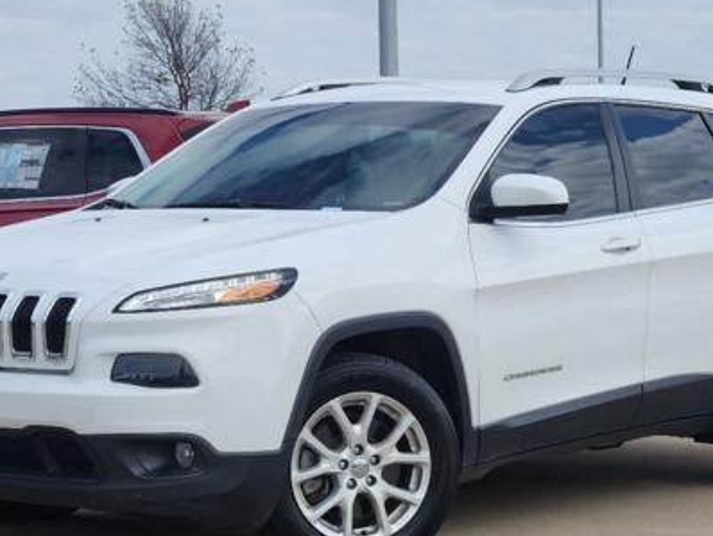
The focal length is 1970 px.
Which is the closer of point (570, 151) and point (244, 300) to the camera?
point (244, 300)

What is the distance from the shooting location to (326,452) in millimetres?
6641

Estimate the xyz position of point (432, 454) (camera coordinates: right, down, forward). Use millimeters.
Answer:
(266, 651, 6870)

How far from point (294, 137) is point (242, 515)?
193 cm

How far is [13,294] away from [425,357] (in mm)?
1527

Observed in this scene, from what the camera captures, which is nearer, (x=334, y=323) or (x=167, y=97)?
(x=334, y=323)

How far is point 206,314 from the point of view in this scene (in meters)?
6.36

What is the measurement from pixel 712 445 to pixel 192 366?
471 centimetres

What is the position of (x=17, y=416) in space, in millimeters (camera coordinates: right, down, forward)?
(-1108, 485, 6414)

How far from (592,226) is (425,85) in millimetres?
900

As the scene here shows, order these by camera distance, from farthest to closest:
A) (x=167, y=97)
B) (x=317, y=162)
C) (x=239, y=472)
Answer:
(x=167, y=97) → (x=317, y=162) → (x=239, y=472)

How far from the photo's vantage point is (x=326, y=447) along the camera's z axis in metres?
6.68

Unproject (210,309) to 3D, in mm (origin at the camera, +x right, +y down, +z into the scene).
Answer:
(-472, 133, 6370)

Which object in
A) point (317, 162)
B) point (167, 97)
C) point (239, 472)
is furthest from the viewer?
point (167, 97)

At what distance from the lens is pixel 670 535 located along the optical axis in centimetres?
753

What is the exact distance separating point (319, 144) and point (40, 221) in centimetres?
114

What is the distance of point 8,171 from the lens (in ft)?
38.7

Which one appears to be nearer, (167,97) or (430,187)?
(430,187)

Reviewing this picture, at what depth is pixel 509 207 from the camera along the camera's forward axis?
718 cm

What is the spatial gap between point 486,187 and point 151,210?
1321 millimetres

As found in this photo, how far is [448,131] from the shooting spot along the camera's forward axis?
755 centimetres

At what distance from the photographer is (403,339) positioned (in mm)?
7075

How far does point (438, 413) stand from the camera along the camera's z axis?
22.4ft
